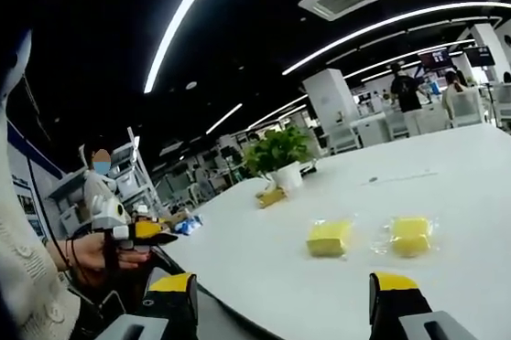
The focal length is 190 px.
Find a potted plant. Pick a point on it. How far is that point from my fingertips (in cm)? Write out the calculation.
Where the fingertips would meet: pixel (298, 270), depth: about 12.8 cm
Potted plant: pixel (277, 154), depth: about 90.2 cm
Forward = object depth - fingertip depth = 90.2 - 12.8 = 77.4 cm
Right of the fingertips: about -3.4 cm
Down from the fingertips: about -23.5 cm
Straight-line distance = sqrt(forward^2 + right^2 + down^2) = sqrt(77.4^2 + (-3.4)^2 + (-23.5)^2) = 81.0 cm
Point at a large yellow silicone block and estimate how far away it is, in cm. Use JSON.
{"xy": [329, 236], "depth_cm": 39.7}
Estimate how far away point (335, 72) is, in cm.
522.9
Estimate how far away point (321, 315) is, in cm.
25.9
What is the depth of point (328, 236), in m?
0.40
